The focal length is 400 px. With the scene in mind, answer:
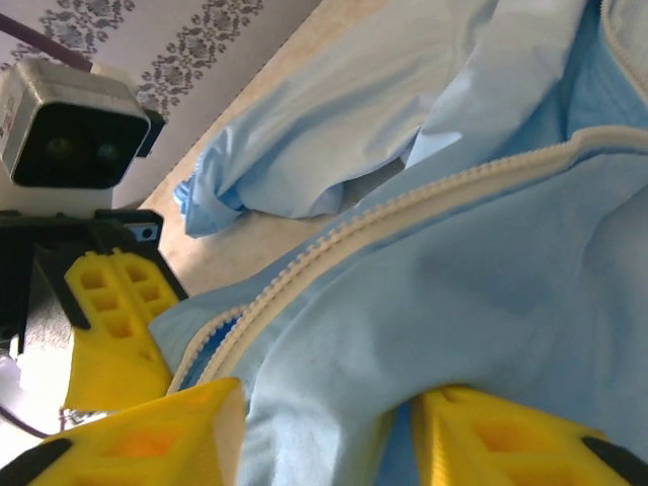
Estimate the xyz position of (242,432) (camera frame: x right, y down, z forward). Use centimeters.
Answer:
(-1.9, 4.3, 9.2)

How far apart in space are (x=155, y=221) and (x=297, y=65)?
0.443 m

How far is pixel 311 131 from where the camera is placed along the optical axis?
15.23 inches

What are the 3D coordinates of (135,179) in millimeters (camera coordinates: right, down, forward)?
(-336, -120, 704)

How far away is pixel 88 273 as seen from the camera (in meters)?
0.158

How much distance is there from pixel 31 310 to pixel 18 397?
552 mm

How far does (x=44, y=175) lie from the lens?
6.00 inches

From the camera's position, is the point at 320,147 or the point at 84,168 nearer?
the point at 84,168

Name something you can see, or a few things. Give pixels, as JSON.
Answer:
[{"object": "jacket", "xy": [486, 284]}, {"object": "zipper", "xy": [334, 238]}]

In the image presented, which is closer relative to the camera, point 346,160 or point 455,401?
point 455,401

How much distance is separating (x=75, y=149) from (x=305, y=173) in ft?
0.794

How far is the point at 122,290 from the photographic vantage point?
0.528 ft

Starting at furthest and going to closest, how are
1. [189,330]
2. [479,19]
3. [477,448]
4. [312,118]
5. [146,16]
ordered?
1. [146,16]
2. [312,118]
3. [479,19]
4. [189,330]
5. [477,448]

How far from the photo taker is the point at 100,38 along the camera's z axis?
583mm

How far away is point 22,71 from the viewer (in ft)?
0.441

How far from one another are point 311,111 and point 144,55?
1.315 ft

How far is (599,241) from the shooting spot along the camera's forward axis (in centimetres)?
20.5

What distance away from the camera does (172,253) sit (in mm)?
520
